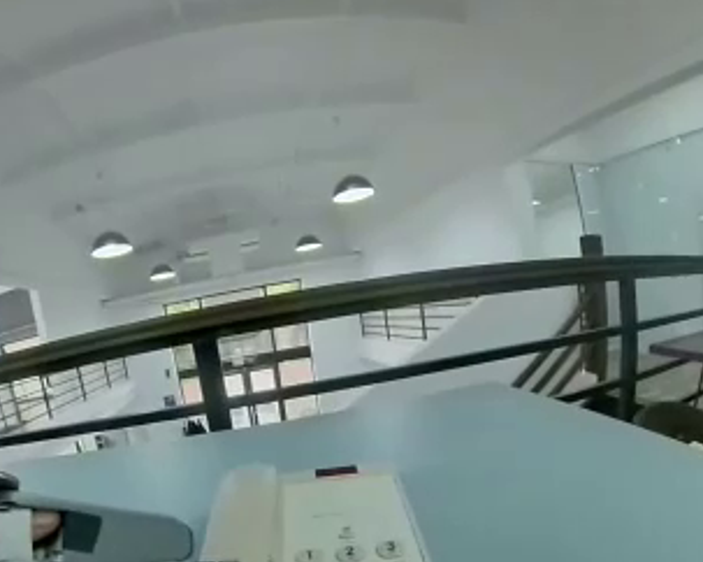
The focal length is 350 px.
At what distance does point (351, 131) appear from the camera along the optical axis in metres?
5.440

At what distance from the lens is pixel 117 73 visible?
301.8cm

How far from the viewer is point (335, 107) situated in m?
4.850

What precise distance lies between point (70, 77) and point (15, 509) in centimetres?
425.0

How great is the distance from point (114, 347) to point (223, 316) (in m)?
0.287

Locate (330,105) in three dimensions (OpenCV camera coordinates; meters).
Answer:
(-0.172, -2.318, 4.787)

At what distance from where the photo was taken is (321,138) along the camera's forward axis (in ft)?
17.782

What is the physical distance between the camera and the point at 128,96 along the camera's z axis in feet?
11.052

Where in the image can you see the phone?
(342, 537)

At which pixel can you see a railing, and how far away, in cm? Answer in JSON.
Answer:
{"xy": [411, 300], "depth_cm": 93.0}

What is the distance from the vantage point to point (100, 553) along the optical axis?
0.101m

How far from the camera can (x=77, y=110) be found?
10.258 ft

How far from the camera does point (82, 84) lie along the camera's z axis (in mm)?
2887

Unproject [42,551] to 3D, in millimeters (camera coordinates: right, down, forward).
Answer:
(-134, 118, 84)
